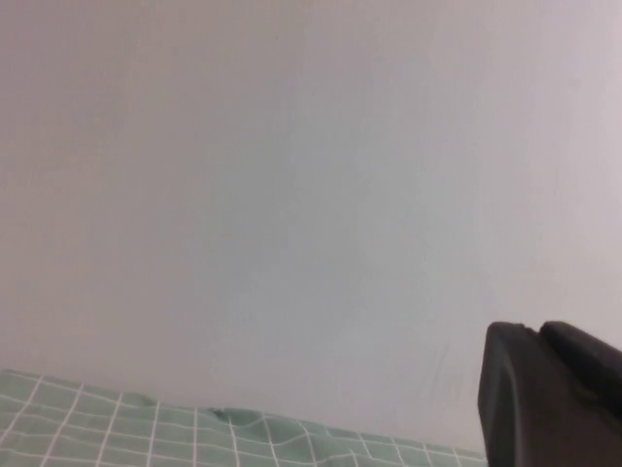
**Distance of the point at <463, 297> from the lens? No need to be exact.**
32 inches or so.

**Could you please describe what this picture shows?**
A plain, pale wall rises behind a green surface with a grid of light lines, and a dark, out-of-focus object, possibly part of the gripper, is at the lower right.

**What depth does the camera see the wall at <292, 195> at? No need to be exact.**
It's about 30 inches away.

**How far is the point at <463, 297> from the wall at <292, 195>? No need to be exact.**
Approximately 11 inches.

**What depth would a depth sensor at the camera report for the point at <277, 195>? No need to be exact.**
Depth: 29 inches.

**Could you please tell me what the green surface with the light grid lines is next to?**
The pale wall

